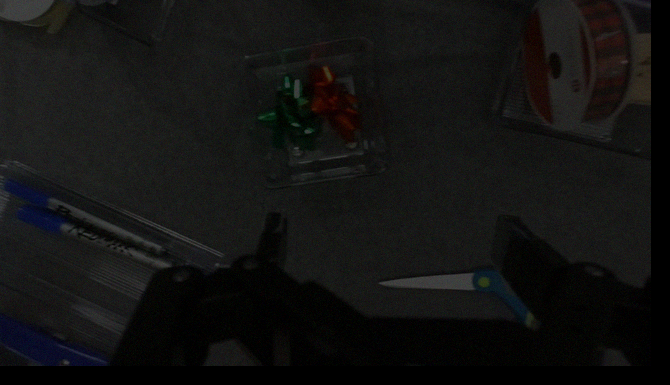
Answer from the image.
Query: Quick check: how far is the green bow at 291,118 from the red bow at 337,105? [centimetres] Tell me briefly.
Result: Roughly 3.7 centimeters in a straight line.
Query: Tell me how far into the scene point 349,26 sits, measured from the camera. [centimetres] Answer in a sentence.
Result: Point 349,26 sits about 35.2 centimeters away.
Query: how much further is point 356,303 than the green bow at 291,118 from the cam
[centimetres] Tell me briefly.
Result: 6.9 centimeters farther.
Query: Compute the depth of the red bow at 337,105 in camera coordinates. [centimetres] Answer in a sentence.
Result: I'd say 30.3 centimeters.
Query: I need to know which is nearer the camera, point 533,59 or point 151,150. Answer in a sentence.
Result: Point 533,59 sits closer.
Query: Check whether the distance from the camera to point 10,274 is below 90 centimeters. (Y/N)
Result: Y.
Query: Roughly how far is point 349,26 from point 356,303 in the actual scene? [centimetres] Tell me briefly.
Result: About 26.1 centimeters.
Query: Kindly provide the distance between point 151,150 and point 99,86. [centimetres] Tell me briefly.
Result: Roughly 7.9 centimeters in a straight line.
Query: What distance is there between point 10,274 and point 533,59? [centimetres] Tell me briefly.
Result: Straight line: 52.9 centimeters.
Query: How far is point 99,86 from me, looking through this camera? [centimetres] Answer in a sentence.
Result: The camera is 37.3 centimeters from point 99,86.
